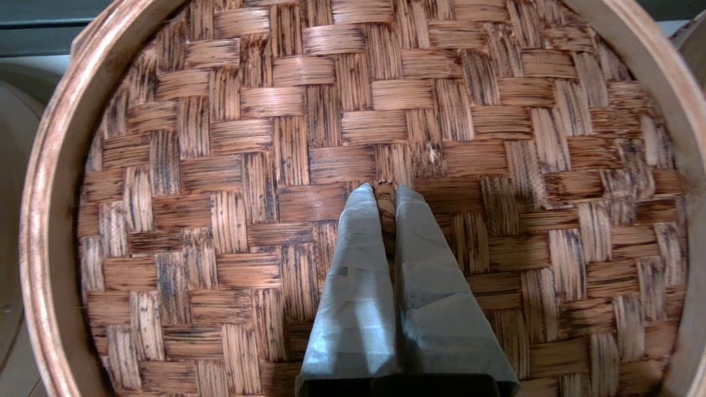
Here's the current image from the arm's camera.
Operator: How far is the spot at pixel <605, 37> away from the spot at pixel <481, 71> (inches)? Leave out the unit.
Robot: 2
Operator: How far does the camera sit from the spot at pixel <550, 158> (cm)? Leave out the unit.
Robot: 14
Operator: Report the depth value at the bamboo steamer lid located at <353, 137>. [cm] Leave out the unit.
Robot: 14
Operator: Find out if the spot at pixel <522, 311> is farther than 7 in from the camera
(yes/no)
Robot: No
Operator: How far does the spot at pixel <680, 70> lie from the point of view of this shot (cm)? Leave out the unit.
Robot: 13
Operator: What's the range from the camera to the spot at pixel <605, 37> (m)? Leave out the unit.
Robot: 0.14
